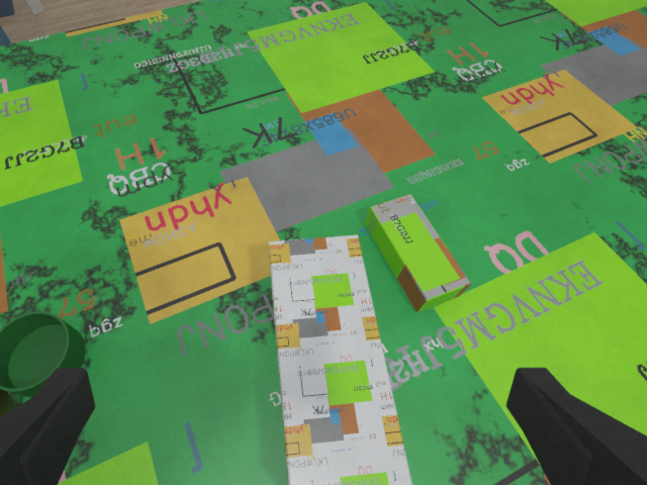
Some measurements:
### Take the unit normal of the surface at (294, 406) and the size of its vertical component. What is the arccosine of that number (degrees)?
approximately 0 degrees

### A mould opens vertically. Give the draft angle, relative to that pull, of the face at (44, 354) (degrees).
approximately 90 degrees

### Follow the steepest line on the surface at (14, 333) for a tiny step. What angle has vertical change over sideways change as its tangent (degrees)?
approximately 90 degrees

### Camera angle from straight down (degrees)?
approximately 31 degrees

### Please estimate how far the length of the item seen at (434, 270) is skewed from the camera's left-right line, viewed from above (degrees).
approximately 66 degrees

